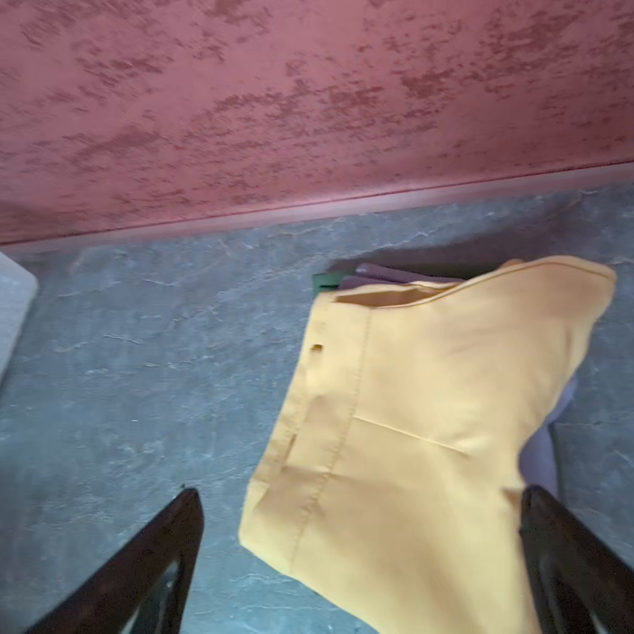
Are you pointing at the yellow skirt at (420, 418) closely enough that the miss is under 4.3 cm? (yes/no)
no
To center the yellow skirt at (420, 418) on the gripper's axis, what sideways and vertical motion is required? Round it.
Move 4 cm to the right and 8 cm down.
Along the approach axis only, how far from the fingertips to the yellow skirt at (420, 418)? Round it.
Close to 13 cm.
